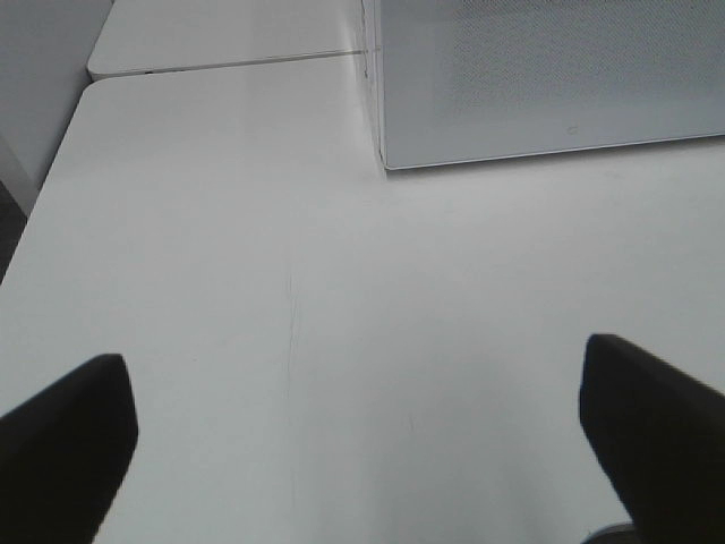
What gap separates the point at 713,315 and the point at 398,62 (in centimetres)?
31.0

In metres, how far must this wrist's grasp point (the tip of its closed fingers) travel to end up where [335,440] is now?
0.28

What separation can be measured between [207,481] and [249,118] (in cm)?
41.2

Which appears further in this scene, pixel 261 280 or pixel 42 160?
pixel 42 160

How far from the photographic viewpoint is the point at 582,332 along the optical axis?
1.383 feet

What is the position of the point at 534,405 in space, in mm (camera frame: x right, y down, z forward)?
(119, 108, 386)

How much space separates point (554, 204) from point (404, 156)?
14.4 centimetres

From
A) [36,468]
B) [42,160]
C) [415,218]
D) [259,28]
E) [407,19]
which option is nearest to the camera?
[36,468]

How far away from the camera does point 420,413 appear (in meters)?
0.39

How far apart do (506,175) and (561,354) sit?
0.653 feet

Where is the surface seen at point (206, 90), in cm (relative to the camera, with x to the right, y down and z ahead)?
(-19.0, -19.5, 69.6)

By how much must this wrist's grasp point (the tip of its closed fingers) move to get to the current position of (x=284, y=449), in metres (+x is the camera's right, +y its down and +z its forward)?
(-0.051, 0.104, 0.256)

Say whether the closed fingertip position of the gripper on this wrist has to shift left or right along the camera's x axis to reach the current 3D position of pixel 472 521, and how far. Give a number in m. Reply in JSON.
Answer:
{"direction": "right", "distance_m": 0.068}

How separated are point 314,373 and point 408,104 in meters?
0.24

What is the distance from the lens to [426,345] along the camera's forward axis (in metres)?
0.42

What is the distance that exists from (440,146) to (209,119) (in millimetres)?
285

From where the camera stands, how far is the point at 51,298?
48.1 centimetres

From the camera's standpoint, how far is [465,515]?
0.34 m

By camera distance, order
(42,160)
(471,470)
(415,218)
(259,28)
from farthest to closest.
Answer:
(259,28)
(42,160)
(415,218)
(471,470)

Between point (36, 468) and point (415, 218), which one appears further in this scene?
point (415, 218)

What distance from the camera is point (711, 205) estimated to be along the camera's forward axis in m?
0.50

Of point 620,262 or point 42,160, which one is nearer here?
point 620,262

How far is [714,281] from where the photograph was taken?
442 millimetres

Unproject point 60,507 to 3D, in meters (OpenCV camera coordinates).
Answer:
(-0.050, 0.043, 0.094)

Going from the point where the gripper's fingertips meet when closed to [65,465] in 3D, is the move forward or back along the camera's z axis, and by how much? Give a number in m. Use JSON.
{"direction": "back", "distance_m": 0.026}

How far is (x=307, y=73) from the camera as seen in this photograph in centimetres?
70.5

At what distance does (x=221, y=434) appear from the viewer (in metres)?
0.39
